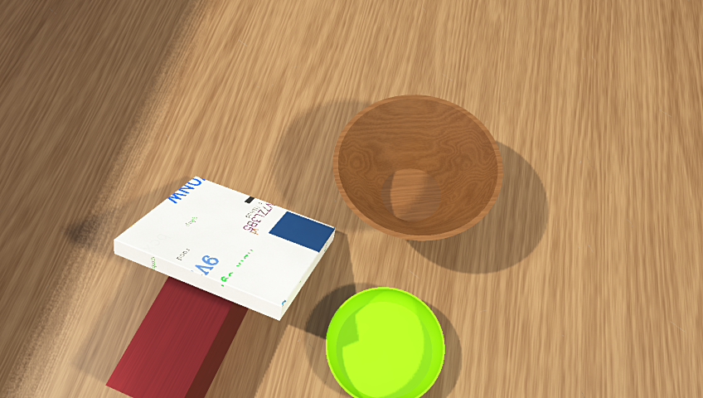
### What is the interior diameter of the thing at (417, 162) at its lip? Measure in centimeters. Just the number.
9.6

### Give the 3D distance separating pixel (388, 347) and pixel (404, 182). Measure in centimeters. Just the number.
11.1

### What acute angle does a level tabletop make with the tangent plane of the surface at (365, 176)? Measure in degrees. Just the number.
55

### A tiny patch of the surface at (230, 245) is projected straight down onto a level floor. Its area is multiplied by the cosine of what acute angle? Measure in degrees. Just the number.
32

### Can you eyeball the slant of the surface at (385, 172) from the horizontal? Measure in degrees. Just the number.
54

